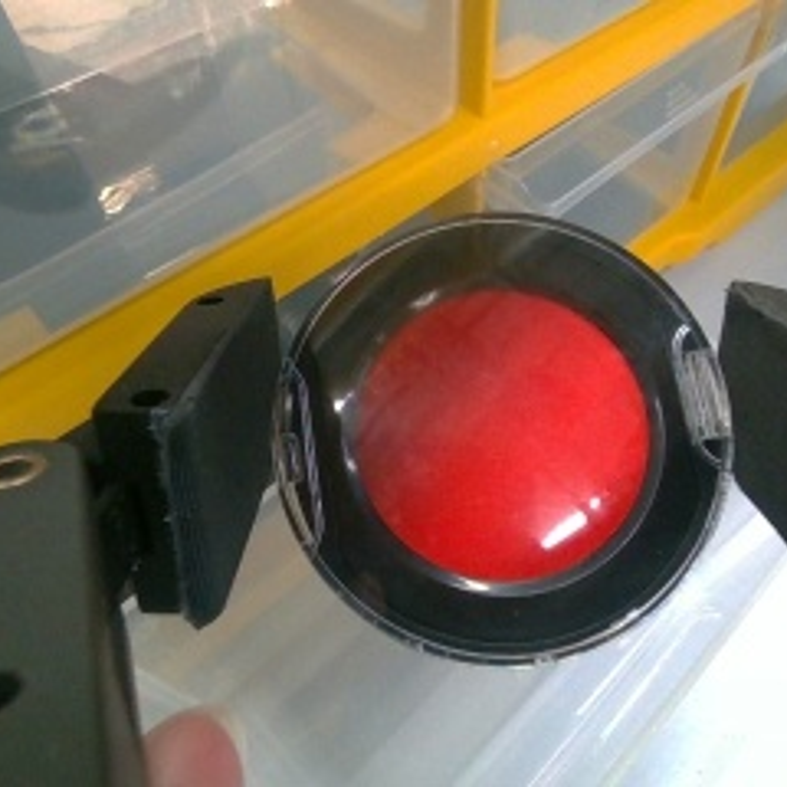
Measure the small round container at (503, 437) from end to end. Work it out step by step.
True size ≈ 5.6 cm
Edges: (343, 279), (661, 597)
Apparent size = √((661 − 343)² + (597 − 279)²) = 450 px
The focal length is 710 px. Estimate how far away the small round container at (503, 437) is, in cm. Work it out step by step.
Depth = focal length × true size / apparent size = 710 × 5.6 / 450 = 8.8 cm
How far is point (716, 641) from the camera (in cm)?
20.7
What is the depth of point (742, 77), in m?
0.201
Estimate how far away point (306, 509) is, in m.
0.086
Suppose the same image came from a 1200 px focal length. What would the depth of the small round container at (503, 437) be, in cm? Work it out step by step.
Depth = focal length × true size / apparent size = 1200 × 5.6 / 450 = 14.9 cm
